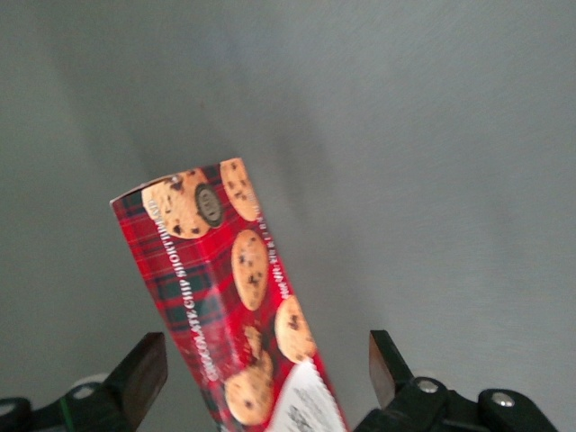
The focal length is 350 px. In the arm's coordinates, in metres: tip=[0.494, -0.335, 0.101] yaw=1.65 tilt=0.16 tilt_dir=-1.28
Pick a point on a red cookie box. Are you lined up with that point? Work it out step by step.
Red cookie box: at (183, 220)
Spot straight below the gripper: (294, 264)
Offset right in the picture ≈ -0.044 m
Offset up in the picture ≈ 0.049 m
Picture right, in the arm's axes = (cos(yaw), sin(yaw)) = (cos(1.65), sin(1.65)) = (-0.079, 0.997)
Picture up, in the arm's axes = (-sin(yaw), cos(yaw)) = (-0.997, -0.079)
Move = offset right · picture right + offset up · picture up = -0.044 · (-0.079, 0.997) + 0.049 · (-0.997, -0.079) = (-0.045, -0.048) m
New position = tip + move = (0.494, -0.335) + (-0.045, -0.048) = (0.449, -0.383) m
Length of the move = √((-0.045)² + (-0.048)²) = 0.066 m
Lined up (within 0.02 m)? 0.066 ≥ 0.02, so no
